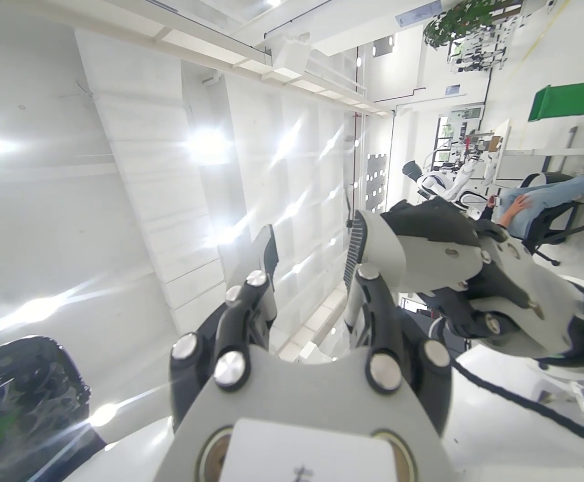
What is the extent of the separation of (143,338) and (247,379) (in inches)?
166.12

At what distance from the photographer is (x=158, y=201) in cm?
244.6

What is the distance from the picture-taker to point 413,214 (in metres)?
0.15

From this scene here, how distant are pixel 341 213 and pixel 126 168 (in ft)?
17.99

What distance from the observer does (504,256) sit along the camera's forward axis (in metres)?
0.16

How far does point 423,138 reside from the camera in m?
6.00

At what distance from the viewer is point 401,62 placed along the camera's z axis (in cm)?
574.1

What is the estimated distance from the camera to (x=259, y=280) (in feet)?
0.31

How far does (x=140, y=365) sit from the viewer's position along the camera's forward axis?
9.628ft

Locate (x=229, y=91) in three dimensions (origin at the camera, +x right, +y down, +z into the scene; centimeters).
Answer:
(-118.1, -198.2, 299.7)

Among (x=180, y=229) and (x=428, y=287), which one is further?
(x=180, y=229)

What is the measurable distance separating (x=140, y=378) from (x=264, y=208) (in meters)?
3.20

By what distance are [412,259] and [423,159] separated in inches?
277.50

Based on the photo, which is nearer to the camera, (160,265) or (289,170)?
(160,265)

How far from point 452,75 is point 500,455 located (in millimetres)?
7390

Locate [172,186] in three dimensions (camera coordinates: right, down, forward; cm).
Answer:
(-174.3, -48.5, 257.0)

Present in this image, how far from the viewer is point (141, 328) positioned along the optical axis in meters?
3.01

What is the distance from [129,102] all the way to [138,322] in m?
2.90

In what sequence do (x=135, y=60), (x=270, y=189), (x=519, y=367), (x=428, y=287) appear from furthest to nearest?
(x=270, y=189), (x=135, y=60), (x=519, y=367), (x=428, y=287)

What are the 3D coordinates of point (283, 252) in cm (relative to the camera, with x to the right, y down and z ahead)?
(-61.9, 63.1, 478.1)

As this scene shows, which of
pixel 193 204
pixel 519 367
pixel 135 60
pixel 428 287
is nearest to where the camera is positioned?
pixel 428 287

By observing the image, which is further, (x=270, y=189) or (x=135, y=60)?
(x=270, y=189)

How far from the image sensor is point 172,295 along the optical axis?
112.25 inches
